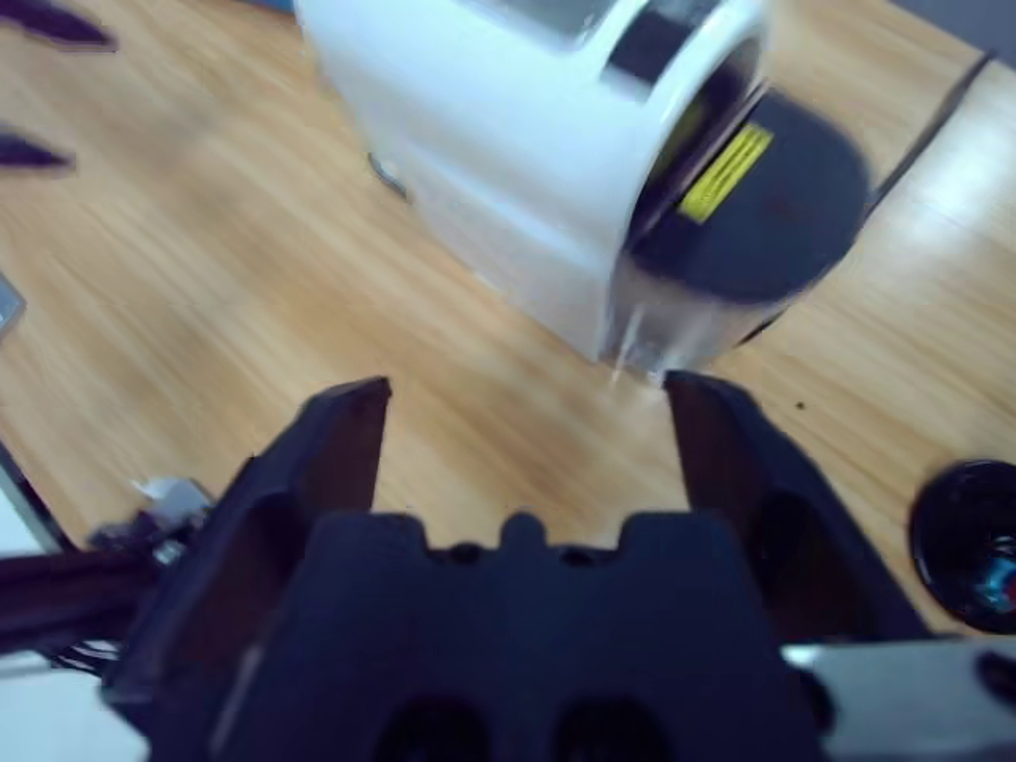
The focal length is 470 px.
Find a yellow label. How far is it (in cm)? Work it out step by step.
Location: (723, 169)
Opposite edges: (688, 216), (762, 128)
Size in pixels = √((762 − 688)² + (216 − 128)²) = 115 px
Real size ≈ 5.1 cm
Depth = focal length × real size ÷ size in pixels = 470 × 5.1 ÷ 115 = 20.8 cm
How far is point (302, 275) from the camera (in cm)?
40.2
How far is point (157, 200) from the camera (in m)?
0.435
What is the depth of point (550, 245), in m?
0.231
